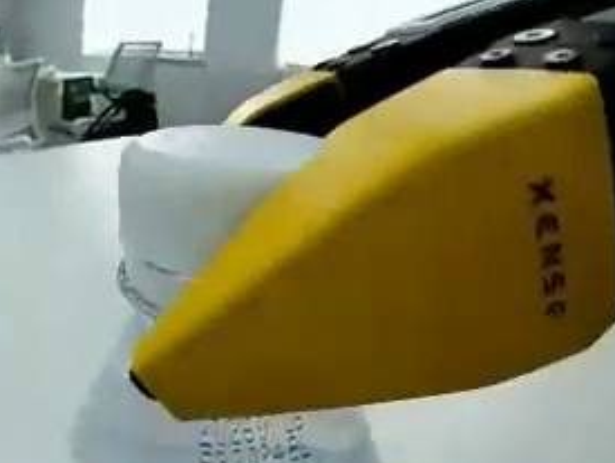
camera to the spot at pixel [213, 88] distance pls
~284.8 centimeters

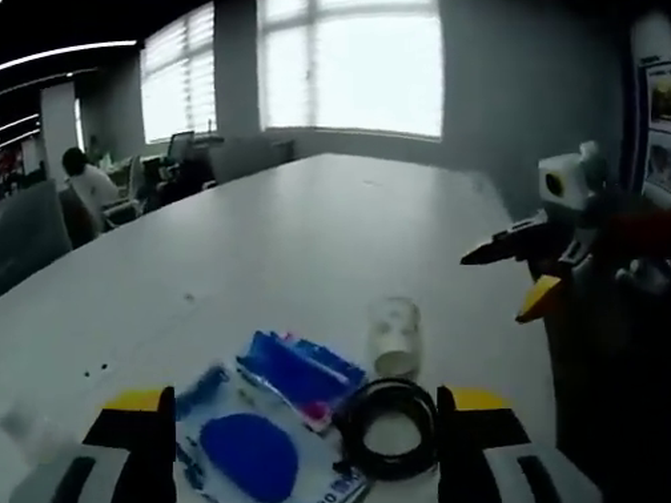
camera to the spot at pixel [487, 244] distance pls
~28.4 centimeters

